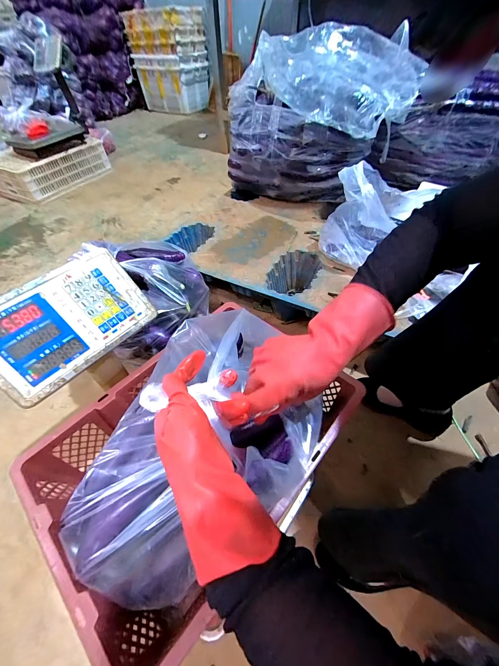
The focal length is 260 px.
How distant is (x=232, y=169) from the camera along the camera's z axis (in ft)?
3.444

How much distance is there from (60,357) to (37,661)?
48.3cm

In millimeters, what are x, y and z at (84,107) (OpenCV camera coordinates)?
(-1204, -1647, 1921)

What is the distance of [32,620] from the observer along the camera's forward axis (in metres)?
0.444

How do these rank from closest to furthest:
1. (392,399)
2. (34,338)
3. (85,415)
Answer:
(34,338)
(85,415)
(392,399)

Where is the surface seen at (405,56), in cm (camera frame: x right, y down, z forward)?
(54.0, -95.7, 91.1)

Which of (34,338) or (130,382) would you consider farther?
(130,382)

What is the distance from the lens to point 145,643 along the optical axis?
1.083 ft

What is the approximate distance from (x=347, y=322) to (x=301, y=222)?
2.593ft

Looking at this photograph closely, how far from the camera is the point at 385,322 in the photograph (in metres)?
0.291

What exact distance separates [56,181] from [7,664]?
1750 mm

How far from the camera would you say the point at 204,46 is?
2.016 m

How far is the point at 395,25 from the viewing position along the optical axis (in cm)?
112.0

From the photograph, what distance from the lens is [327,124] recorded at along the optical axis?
0.830 meters

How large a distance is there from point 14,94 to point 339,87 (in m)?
2.362

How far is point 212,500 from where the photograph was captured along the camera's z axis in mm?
206

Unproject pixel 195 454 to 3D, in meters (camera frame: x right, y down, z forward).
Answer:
(-0.046, 0.101, 0.220)

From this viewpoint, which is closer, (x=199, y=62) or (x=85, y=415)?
(x=85, y=415)

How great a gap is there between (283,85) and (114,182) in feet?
3.749

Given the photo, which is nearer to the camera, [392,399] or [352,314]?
[352,314]

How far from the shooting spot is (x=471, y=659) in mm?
369

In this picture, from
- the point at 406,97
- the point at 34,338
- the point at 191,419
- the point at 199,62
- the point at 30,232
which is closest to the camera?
the point at 191,419

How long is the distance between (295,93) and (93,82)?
6.945 ft
